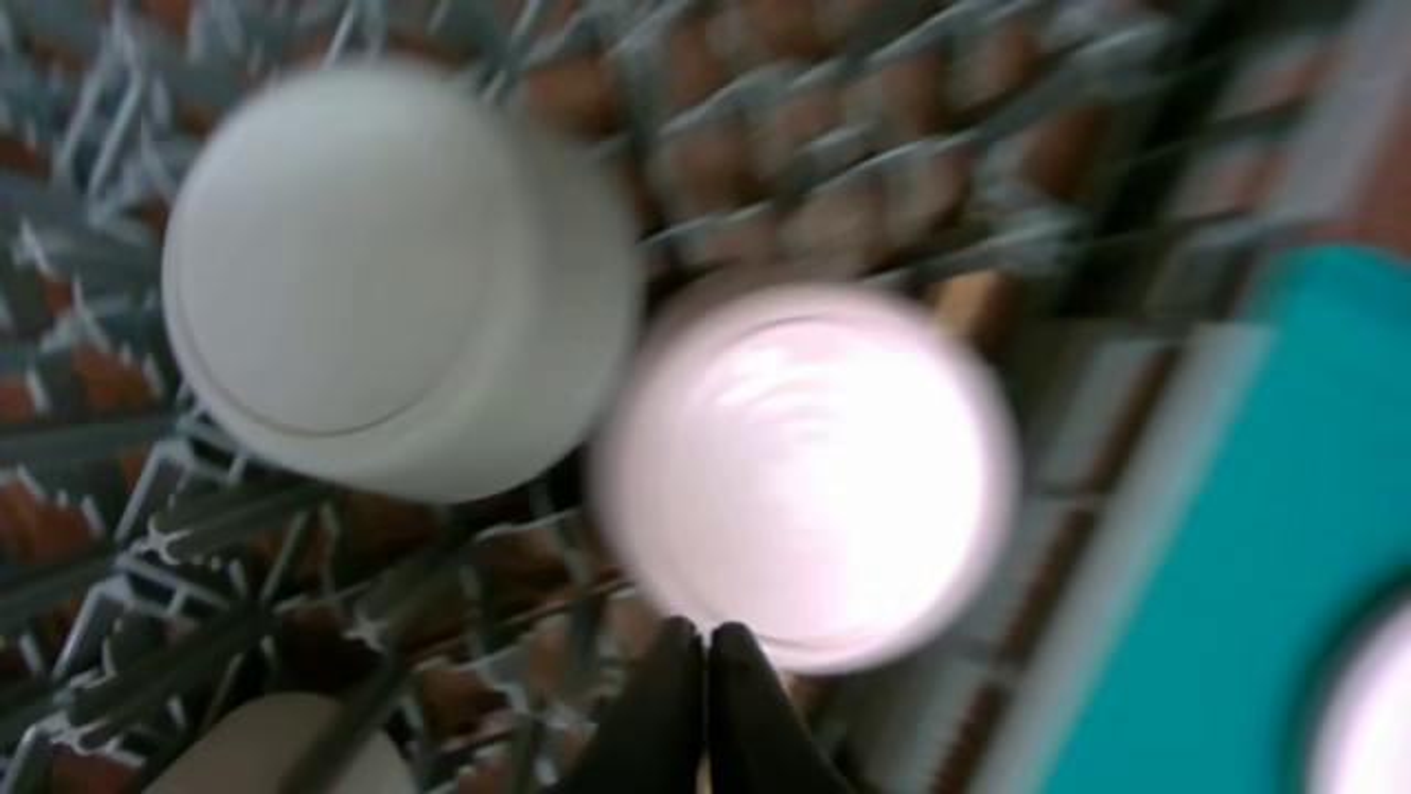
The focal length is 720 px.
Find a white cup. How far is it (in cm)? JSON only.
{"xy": [404, 274], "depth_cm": 14.9}
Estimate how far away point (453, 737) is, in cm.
25.9
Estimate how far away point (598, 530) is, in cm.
25.3
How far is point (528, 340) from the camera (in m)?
0.16
